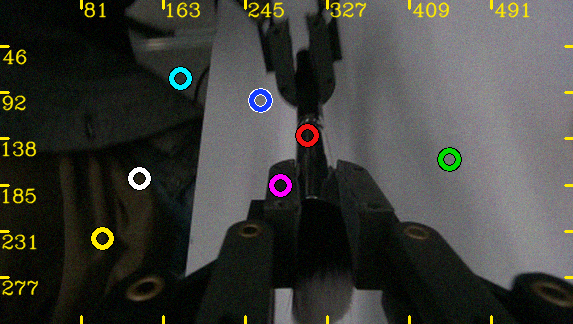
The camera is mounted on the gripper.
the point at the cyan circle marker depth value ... 1054 millimeters.
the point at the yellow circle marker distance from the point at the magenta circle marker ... 250 millimeters.
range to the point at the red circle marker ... 115 millimeters.
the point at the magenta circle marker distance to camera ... 87 millimeters.
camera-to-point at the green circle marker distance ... 215 millimeters.
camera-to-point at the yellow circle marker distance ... 264 millimeters.
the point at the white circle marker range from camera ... 307 millimeters.
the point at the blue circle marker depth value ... 253 millimeters.
